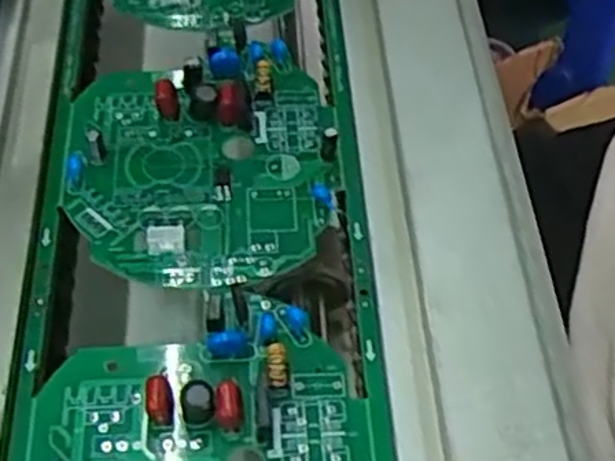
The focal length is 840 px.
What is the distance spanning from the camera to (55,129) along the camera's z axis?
26.6 centimetres

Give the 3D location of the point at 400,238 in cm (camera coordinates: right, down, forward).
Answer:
(2.7, 0.2, 24.4)

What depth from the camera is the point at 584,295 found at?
13.35 inches

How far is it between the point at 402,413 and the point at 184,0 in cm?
17.0

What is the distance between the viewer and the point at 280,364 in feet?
0.718

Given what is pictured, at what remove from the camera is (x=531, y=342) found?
0.717 feet

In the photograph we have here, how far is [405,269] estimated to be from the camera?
0.780 ft

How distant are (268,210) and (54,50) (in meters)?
0.094

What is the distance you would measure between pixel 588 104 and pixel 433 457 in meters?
0.949

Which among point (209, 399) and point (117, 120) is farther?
point (117, 120)

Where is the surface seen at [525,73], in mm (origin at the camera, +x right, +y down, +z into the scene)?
(253, -183, 988)

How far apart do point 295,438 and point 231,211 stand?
0.237 feet

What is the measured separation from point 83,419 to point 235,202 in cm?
7.8

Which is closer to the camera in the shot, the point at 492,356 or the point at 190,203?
the point at 492,356

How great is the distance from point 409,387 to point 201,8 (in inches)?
6.29

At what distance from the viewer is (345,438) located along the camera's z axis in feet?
0.701

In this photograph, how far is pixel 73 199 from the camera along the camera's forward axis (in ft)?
0.822

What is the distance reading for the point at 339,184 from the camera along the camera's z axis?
0.261 metres

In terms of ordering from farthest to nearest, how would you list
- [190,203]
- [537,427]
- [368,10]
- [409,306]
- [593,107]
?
[593,107], [368,10], [190,203], [409,306], [537,427]

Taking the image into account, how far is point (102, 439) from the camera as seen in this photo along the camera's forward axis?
0.210 meters

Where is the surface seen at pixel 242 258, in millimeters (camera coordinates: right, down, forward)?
(-19, 8, 243)

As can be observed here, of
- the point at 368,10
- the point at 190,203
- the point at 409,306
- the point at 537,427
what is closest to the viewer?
the point at 537,427

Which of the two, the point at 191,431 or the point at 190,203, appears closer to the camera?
the point at 191,431
